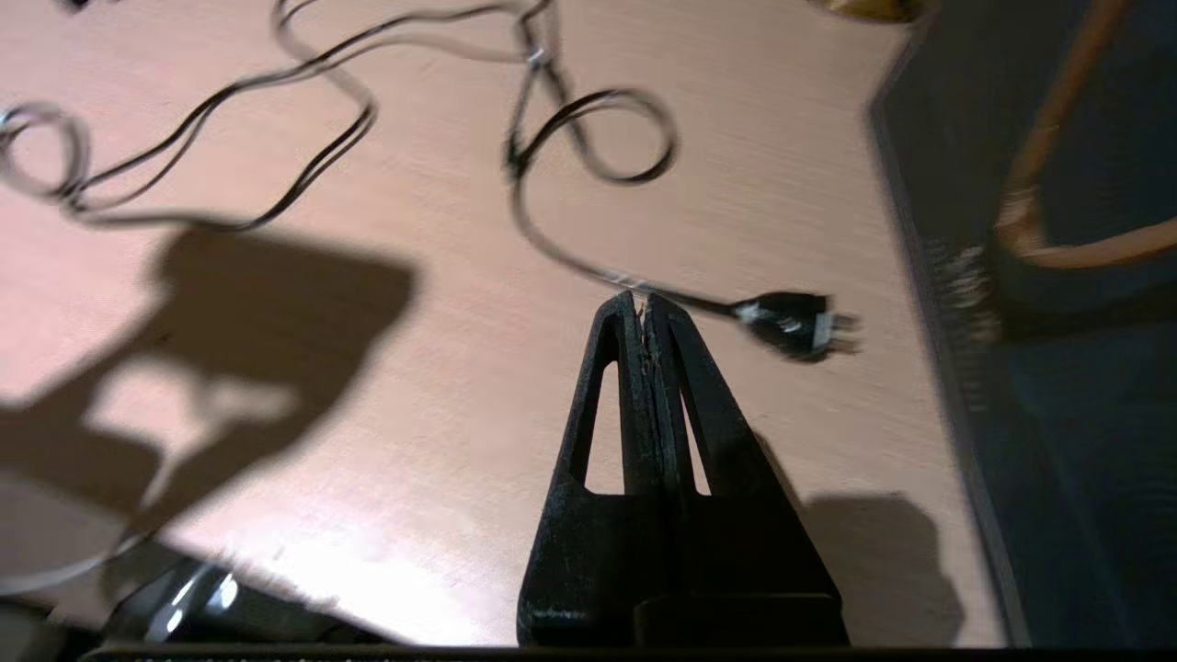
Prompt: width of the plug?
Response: ~33 mm

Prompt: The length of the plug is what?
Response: ~60 mm

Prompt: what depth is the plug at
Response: ~298 mm

